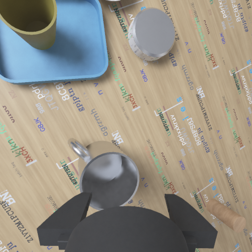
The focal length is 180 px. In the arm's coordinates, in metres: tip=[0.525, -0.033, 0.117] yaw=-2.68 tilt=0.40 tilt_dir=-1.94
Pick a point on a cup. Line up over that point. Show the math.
Cup: pixel (30, 20)
Where the gripper would land: (101, 151)
Offset right in the image ≈ -0.113 m
Offset up in the image ≈ 0.214 m
Image right, in the arm's axes = (cos(yaw), sin(yaw)) = (cos(-2.68), sin(-2.68)) = (-0.895, -0.445)
Image up, in the arm's axes = (-sin(yaw), cos(yaw)) = (0.445, -0.895)
Move = offset right * image right + offset up * image up = -0.113 * (-0.895, -0.445) + 0.214 * (0.445, -0.895) = (0.196, -0.141) m
Goal = tip + move = (0.525, -0.033) + (0.196, -0.141) = (0.721, -0.174) m
Distance to move = sqrt(0.196^2 + (-0.141)^2) = 0.241 m
Lined up before moving (within 0.02 m)? 0.241 >= 0.02, so no
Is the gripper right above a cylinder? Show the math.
Cylinder: pixel (226, 215)
Where the gripper would land: (101, 151)
Offset right in the image ≈ 0.257 m
Offset up in the image ≈ -0.136 m
Image right, in the arm's axes = (cos(yaw), sin(yaw)) = (cos(-2.68), sin(-2.68)) = (-0.895, -0.445)
Image up, in the arm's axes = (-sin(yaw), cos(yaw)) = (0.445, -0.895)
Move = offset right * image right + offset up * image up = 0.257 * (-0.895, -0.445) + (-0.136) * (0.445, -0.895) = (-0.291, 0.007) m
Goal = tip + move = (0.525, -0.033) + (-0.291, 0.007) = (0.234, -0.026) m
Distance to move = sqrt((-0.291)^2 + 0.007^2) = 0.291 m
Lined up (within 0.02 m)? 0.291 >= 0.02, so no
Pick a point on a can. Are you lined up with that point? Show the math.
Can: pixel (151, 34)
Where the gripper would land: (101, 151)
Offset right in the image ≈ 0.082 m
Offset up in the image ≈ 0.214 m
Image right, in the arm's axes = (cos(yaw), sin(yaw)) = (cos(-2.68), sin(-2.68)) = (-0.895, -0.445)
Image up, in the arm's axes = (-sin(yaw), cos(yaw)) = (0.445, -0.895)
Move = offset right * image right + offset up * image up = 0.082 * (-0.895, -0.445) + 0.214 * (0.445, -0.895) = (0.022, -0.228) m
Goal = tip + move = (0.525, -0.033) + (0.022, -0.228) = (0.547, -0.261) m
Distance to move = sqrt(0.022^2 + (-0.228)^2) = 0.229 m
Lined up (within 0.02 m)? 0.229 >= 0.02, so no
